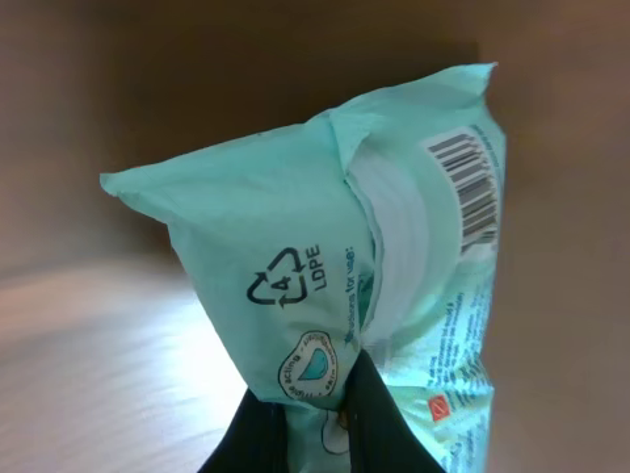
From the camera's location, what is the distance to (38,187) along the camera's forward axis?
0.090 meters

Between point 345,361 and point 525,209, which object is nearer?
point 345,361

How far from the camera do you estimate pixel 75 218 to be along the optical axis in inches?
3.69

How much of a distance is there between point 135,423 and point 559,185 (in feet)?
0.439

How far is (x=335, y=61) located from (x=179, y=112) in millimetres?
37

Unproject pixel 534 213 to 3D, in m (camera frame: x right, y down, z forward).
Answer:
(0.062, -0.006, 0.121)

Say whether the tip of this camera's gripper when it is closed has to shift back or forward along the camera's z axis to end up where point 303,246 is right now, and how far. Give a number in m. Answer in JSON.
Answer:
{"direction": "back", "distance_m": 0.023}

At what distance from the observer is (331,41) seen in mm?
94

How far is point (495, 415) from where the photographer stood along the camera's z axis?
0.469ft

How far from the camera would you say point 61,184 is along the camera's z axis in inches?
3.58

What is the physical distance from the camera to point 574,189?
0.122 meters

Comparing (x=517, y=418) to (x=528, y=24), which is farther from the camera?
(x=517, y=418)

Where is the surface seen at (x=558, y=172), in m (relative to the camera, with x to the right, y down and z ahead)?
(0.067, -0.018, 0.118)

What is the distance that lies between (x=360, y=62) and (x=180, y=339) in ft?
0.265

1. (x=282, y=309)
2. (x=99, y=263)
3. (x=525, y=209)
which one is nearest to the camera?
(x=282, y=309)

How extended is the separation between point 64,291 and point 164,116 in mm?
47

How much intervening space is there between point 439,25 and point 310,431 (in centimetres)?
9.0

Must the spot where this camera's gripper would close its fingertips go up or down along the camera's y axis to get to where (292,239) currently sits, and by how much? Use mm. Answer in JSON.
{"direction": "up", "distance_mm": 34}

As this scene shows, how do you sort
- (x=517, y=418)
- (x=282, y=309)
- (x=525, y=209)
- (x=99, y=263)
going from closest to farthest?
(x=282, y=309) → (x=99, y=263) → (x=525, y=209) → (x=517, y=418)

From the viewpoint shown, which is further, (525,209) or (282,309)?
(525,209)

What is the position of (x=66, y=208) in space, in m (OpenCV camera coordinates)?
(-0.055, -0.006, 0.093)

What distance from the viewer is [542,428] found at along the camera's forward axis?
0.493 feet

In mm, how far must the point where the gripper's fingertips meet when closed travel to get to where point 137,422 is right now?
52

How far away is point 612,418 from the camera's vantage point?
0.157 metres

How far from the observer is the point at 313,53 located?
94 millimetres

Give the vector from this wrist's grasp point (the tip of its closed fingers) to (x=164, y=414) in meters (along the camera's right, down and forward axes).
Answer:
(-0.038, 0.014, 0.020)
